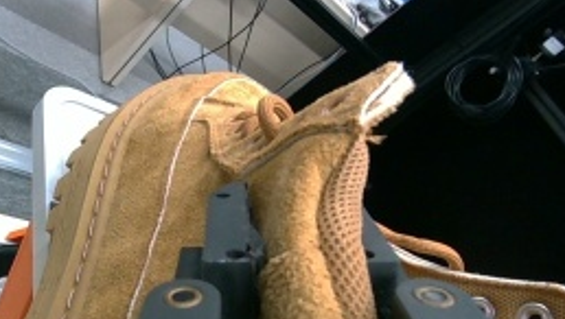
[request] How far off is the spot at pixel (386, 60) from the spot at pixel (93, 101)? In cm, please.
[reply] Taking depth into account, the spot at pixel (93, 101) and the spot at pixel (386, 60) are 108.8 centimeters apart.
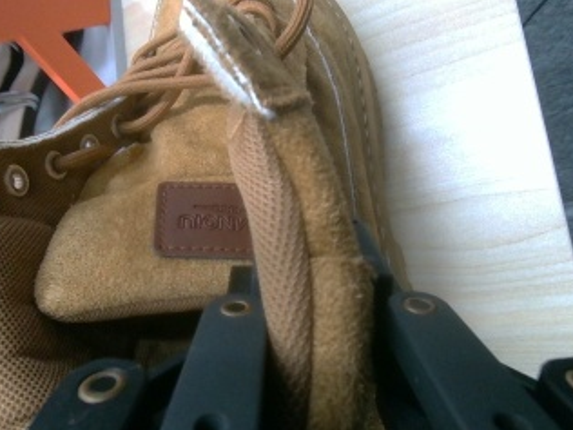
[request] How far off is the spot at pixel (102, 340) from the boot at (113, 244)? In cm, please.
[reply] Taking depth into account, the boot at (113, 244) and the spot at pixel (102, 340) are 2.7 centimeters apart.
